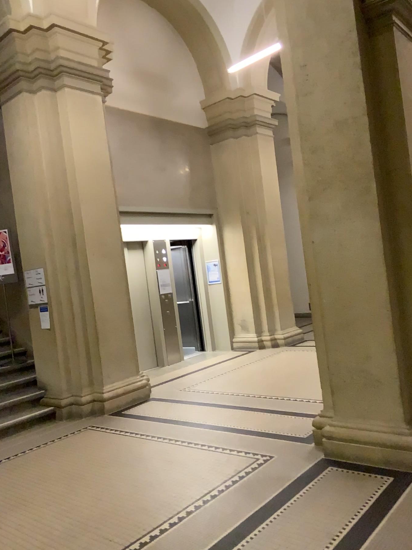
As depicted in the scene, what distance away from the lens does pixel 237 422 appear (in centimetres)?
464

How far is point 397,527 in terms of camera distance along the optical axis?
8.48 feet

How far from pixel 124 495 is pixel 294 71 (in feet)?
10.9

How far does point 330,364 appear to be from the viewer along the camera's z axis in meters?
3.72

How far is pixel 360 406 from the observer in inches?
139

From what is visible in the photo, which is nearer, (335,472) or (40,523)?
(40,523)

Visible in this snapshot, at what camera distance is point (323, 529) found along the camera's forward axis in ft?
8.68

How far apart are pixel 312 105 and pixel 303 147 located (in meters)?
0.30

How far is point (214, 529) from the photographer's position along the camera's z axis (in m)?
2.77

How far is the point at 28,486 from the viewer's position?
12.2ft

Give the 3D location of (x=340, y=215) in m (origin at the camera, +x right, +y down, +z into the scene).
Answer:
(0.98, -0.43, 3.54)

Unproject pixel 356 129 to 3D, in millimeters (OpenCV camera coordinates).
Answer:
(1051, -1021, 3404)

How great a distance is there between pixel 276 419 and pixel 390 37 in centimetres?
334

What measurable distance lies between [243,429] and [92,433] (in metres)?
1.55

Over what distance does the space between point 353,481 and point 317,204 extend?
6.38 ft

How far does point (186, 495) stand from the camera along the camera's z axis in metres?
3.25

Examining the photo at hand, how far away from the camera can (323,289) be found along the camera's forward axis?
146 inches

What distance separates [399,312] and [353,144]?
1.22 m

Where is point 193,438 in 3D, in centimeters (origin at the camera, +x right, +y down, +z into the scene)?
(-11, 146, 436)
